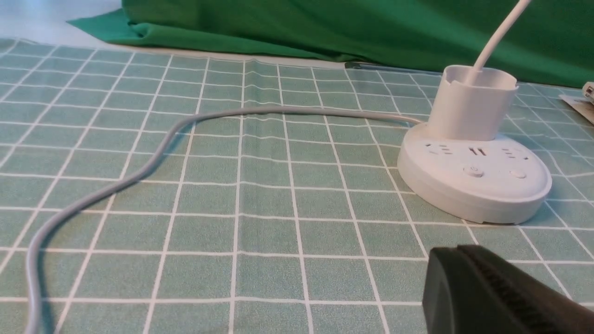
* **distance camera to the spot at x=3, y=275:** 10 inches.
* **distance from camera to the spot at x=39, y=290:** 10 inches.
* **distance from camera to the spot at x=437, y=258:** 4 inches.
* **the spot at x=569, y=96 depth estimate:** 23 inches.
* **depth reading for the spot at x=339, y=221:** 13 inches.
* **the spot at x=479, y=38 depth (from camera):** 24 inches.
